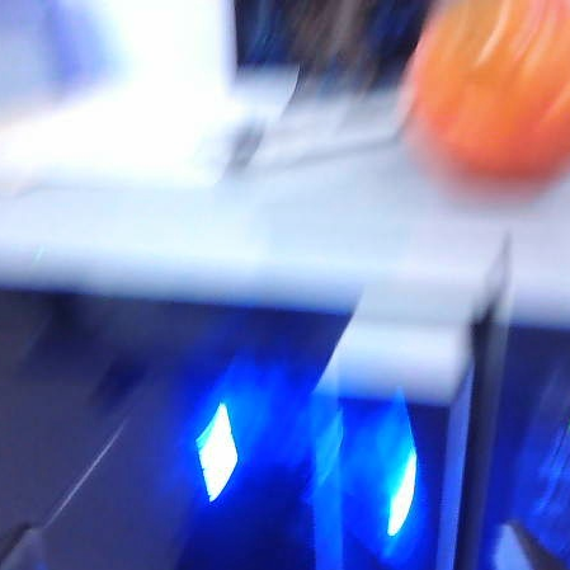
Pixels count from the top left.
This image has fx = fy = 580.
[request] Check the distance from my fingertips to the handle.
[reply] 0.068 meters from the fingertips.
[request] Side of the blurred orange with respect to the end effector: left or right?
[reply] Right, as far as I can tell.
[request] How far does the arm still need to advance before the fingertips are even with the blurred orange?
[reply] Still 0.136 meters.
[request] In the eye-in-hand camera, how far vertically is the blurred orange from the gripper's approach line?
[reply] 0.044 meters up in the tool frame.
